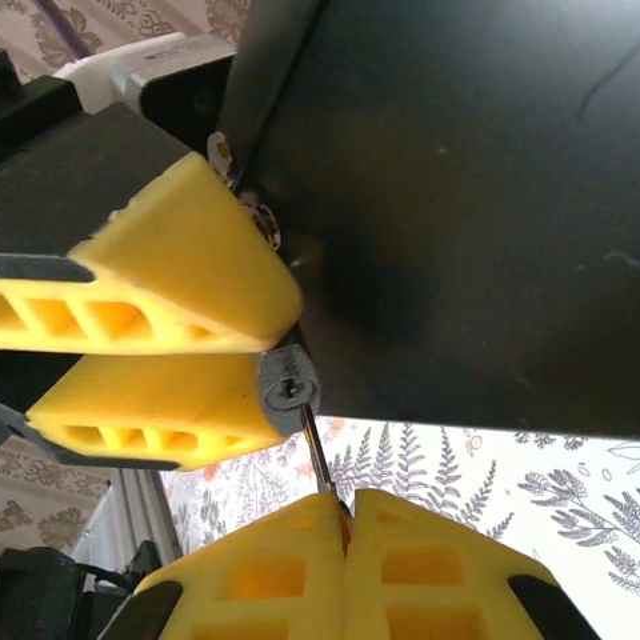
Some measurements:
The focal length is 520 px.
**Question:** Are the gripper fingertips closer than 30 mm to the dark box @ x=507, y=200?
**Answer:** no

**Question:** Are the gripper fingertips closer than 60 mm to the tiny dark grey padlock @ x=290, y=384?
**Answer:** yes

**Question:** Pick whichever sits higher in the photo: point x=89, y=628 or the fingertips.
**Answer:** the fingertips

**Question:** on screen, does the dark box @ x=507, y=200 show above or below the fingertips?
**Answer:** above

